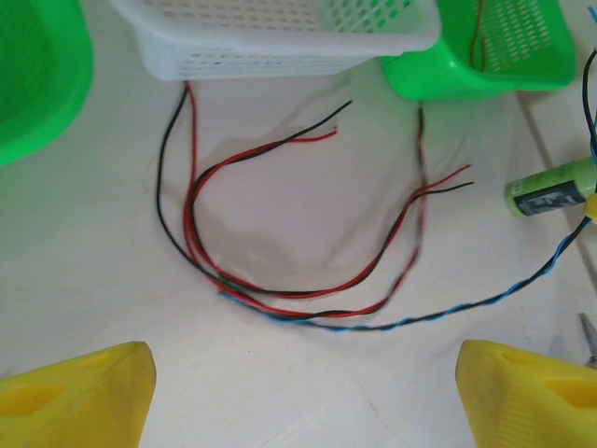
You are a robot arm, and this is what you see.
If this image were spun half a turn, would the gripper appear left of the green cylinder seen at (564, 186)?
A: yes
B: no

B

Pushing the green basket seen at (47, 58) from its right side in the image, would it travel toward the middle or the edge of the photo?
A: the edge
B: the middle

A

